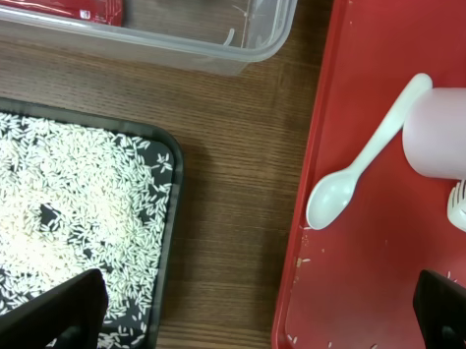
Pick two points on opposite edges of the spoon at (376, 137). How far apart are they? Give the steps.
True span ≈ 15.8 cm
Edge pixels: (308, 223), (427, 75)
Apparent span = √((427 − 308)² + (223 − 75)²) = 190 px
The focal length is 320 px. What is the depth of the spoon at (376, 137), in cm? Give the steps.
Depth = focal length × true span / apparent span = 320 × 15.8 / 190 = 26.6 cm
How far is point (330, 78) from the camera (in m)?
0.26
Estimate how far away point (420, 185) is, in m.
0.28
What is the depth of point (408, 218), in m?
0.28
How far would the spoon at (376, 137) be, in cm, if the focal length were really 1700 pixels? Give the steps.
Depth = focal length × true span / apparent span = 1700 × 15.8 / 190 = 141.4 cm
